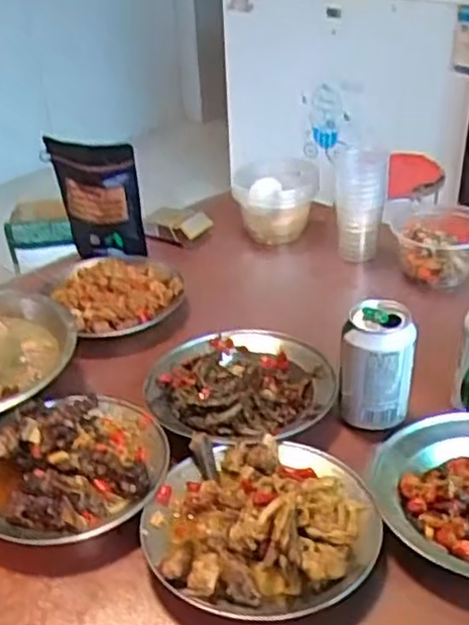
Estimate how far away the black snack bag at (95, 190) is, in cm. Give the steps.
Opposite edges: (90, 144), (90, 258)
True size ~ 14.9 cm
Size in the image = 258 - 144 = 114 px
Focal length ~ 730 px
Depth = focal length * true size / size in the image = 730 * 14.9 / 114 = 95.4 cm
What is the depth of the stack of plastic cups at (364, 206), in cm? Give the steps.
Opposite edges: (363, 148), (357, 264)
True size ~ 15.0 cm
Size in the image = sqrt((363 - 357)**2 + (264 - 148)**2) = 116 px
Depth = focal length * true size / size in the image = 730 * 15.0 / 116 = 94.4 cm
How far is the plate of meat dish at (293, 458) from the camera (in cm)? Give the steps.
Opposite edges: (138, 530), (383, 530)
True size ~ 20.1 cm
Size in the image = 383 - 138 = 245 px
Depth = focal length * true size / size in the image = 730 * 20.1 / 245 = 59.9 cm
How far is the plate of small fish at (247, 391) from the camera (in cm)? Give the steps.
Opposite edges: (144, 382), (337, 382)
True size ~ 19.7 cm
Size in the image = 337 - 144 = 193 px
Depth = focal length * true size / size in the image = 730 * 19.7 / 193 = 74.5 cm
